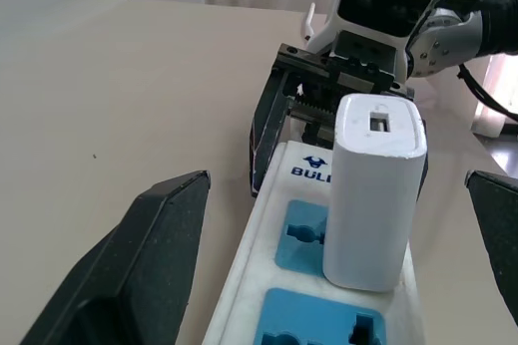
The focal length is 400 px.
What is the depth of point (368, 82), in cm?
20.3
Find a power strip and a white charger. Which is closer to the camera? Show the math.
Power strip: pixel (296, 182), depth ≈ 15.8 cm
White charger: pixel (381, 141), depth ≈ 10.2 cm
Depths: 10.2 < 15.8
Closer: white charger
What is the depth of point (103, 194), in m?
0.199
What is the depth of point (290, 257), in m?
0.121
